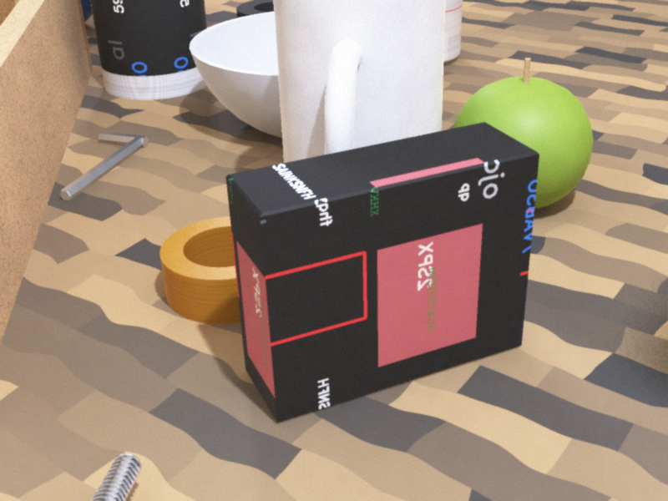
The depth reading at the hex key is 43 cm.
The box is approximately 9 cm in width.
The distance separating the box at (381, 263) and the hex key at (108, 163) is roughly 23 cm.
